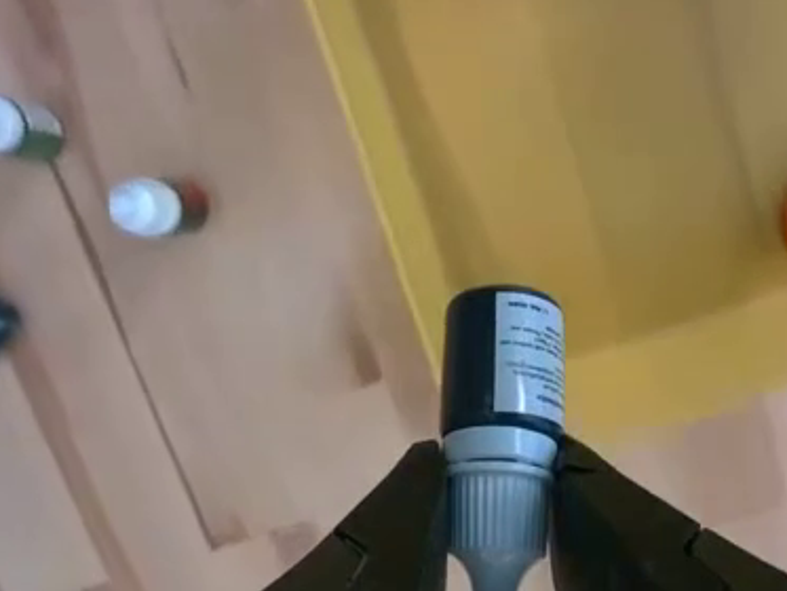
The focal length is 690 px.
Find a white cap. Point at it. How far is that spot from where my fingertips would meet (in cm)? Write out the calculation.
Where the fingertips would meet: pixel (508, 479), depth ≈ 10.9 cm
White cap: pixel (144, 201), depth ≈ 20.3 cm
Forward = object depth - fingertip depth = 20.3 - 10.9 = 9.4 cm
Right of the fingertips ≈ -9.9 cm
Down from the fingertips ≈ -6.6 cm
Straight-line distance = sqrt(forward^2 + right^2 + down^2) = sqrt(9.4^2 + (-9.9)^2 + (-6.6)^2) = 15.2 cm
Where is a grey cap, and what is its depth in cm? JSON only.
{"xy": [496, 490], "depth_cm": 9.5}
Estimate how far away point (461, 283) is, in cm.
24.6
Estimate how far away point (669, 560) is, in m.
0.069
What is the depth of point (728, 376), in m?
0.251
